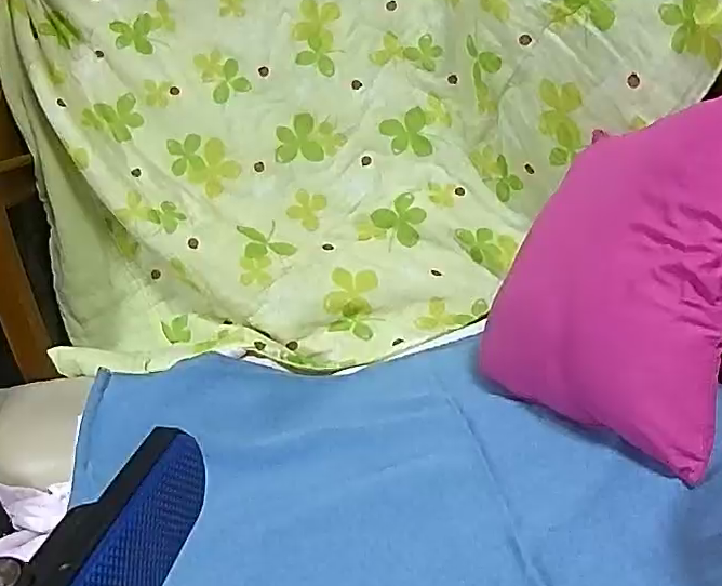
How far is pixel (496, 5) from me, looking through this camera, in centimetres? 94.3 centimetres.
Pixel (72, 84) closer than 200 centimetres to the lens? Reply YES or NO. YES.
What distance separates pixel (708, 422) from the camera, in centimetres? 54.3 centimetres.
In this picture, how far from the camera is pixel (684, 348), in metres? 0.545 metres.
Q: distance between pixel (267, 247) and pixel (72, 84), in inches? 19.5 inches.
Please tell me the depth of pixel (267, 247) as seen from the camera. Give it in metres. 1.139 metres.
